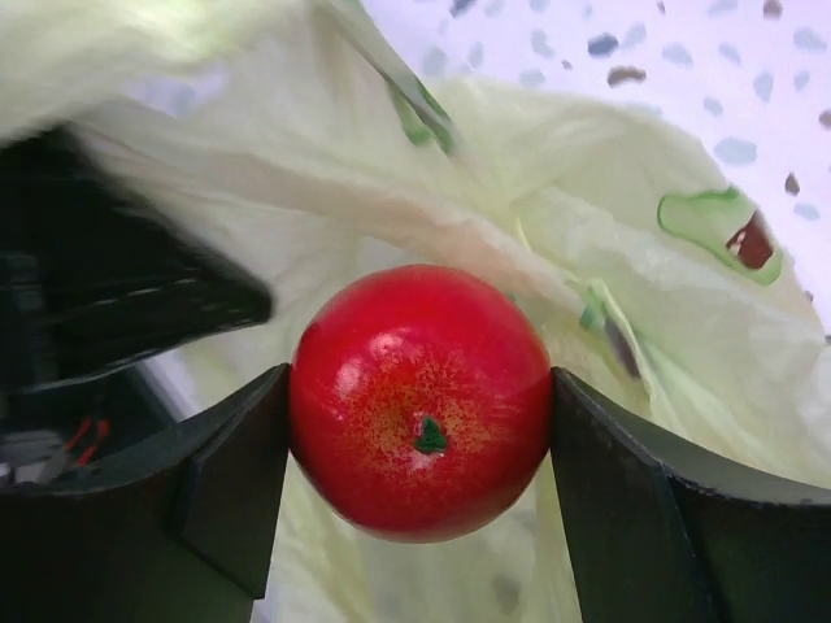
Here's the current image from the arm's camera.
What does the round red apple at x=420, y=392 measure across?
6.5 centimeters
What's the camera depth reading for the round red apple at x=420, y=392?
11.6 centimeters
